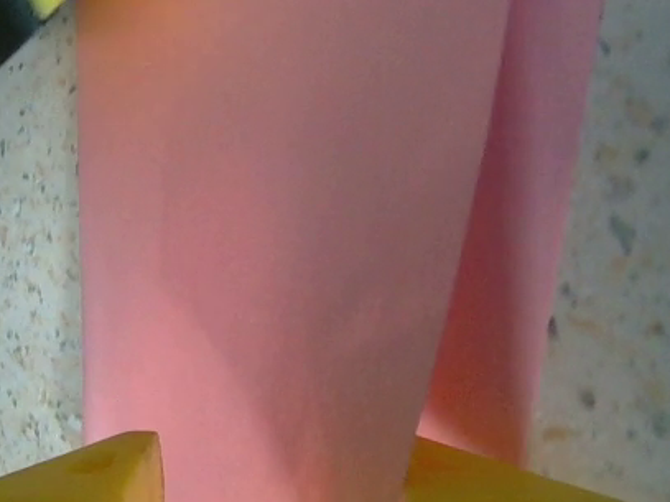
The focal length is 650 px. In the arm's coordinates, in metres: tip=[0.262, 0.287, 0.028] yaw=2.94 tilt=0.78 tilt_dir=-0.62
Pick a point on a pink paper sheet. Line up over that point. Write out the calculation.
Pink paper sheet: at (292, 32)
Where the gripper would land: (335, 419)
Gap right in the picture ≈ -0.008 m
Gap up in the picture ≈ 0.062 m
Picture right, in the arm's axes = (cos(yaw), sin(yaw)) = (cos(2.94), sin(2.94)) = (-0.980, 0.200)
Picture up, in the arm's axes = (-sin(yaw), cos(yaw)) = (-0.200, -0.980)
Move = gap right × picture right + gap up × picture up = -0.008 × (-0.980, 0.200) + 0.062 × (-0.200, -0.980) = (-0.005, -0.062) m
New position = tip + move = (0.262, 0.287) + (-0.005, -0.062) = (0.257, 0.225) m
Length of the move = √((-0.005)² + (-0.062)²) = 0.062 m
Lined up before moving (within 0.02 m)? 0.062 ≥ 0.02, so no
